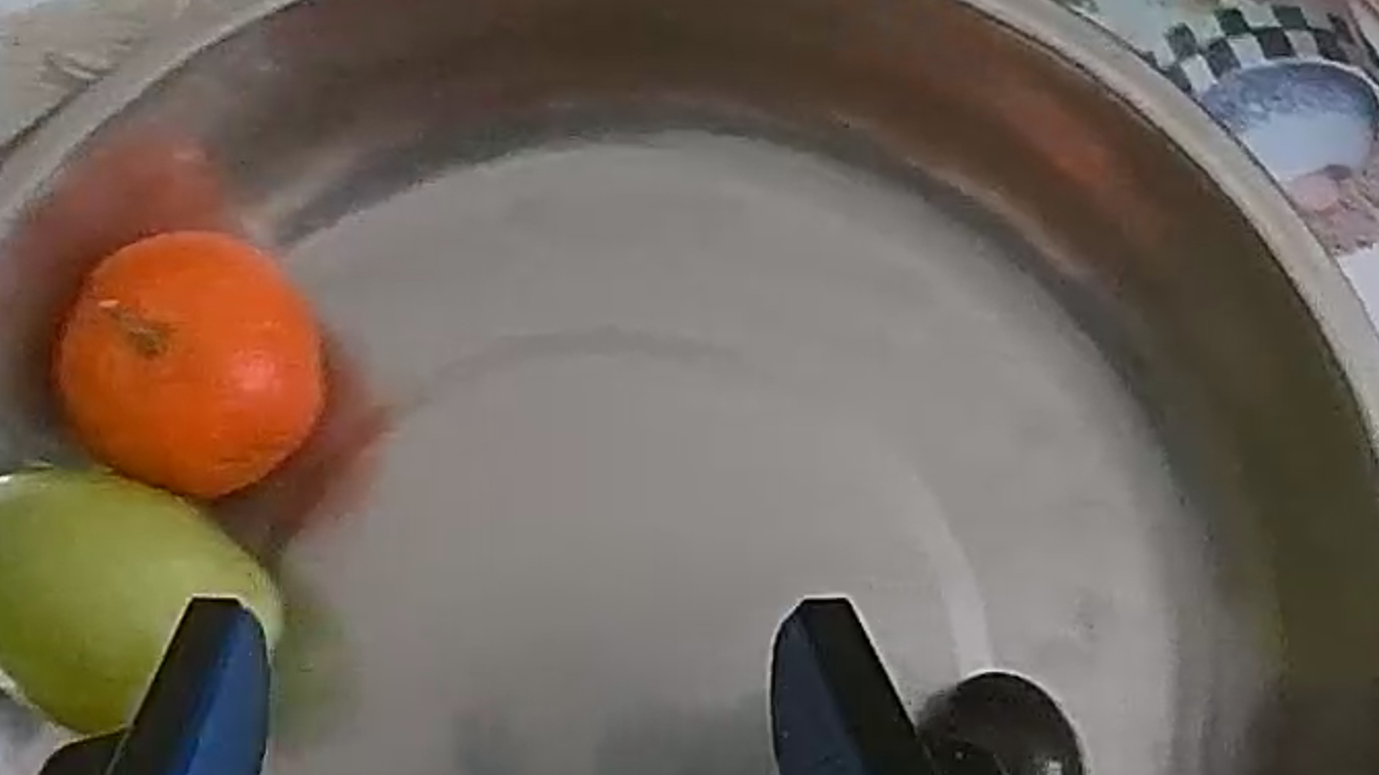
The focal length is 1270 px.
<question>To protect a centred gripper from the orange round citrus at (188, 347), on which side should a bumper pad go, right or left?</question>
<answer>left</answer>
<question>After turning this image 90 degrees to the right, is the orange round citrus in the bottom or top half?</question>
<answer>top</answer>
